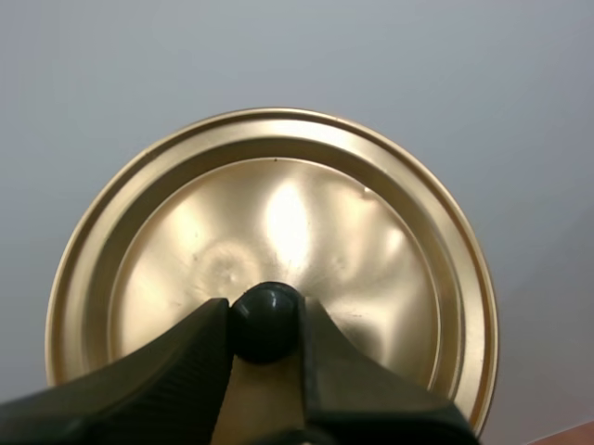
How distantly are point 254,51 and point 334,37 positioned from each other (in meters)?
0.076

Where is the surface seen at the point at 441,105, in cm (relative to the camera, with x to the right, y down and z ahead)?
(14.0, -11.9, 36.7)

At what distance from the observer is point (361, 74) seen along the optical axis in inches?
13.65

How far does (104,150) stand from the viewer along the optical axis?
36.7cm

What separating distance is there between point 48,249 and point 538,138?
0.554 meters

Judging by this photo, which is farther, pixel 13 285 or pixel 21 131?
pixel 13 285

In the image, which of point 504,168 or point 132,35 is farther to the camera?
point 504,168

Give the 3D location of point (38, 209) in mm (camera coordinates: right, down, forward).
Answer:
(-278, -13, 375)

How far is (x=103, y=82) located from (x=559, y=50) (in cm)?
45.6

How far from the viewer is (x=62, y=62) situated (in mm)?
332

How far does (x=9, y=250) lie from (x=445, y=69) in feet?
1.609

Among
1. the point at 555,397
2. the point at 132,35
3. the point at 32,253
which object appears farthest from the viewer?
the point at 555,397

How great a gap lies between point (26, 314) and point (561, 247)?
65.1 cm

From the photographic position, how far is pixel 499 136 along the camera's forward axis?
1.271 feet

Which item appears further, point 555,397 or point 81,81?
point 555,397

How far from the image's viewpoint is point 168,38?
332 mm

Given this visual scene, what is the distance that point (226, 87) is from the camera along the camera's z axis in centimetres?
35.0

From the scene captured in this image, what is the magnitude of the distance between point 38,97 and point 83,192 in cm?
9.8

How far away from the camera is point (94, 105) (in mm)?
351

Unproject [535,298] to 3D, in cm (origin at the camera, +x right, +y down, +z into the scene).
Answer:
(30.2, 10.0, 46.7)

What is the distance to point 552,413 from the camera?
546 mm

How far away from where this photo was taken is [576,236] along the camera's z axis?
1.460ft

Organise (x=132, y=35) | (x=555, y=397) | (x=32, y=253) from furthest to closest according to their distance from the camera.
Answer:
(x=555, y=397) > (x=32, y=253) > (x=132, y=35)
